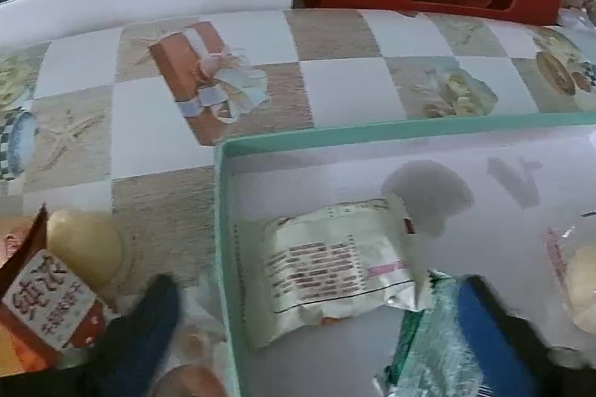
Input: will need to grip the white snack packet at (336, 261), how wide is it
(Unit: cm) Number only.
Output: 5.0
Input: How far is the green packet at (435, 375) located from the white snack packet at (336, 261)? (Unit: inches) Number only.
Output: 2.6
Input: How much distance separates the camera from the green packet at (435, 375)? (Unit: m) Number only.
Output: 0.140
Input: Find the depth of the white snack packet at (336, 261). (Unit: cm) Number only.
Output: 16.8
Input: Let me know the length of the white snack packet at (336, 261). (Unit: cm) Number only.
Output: 8.1
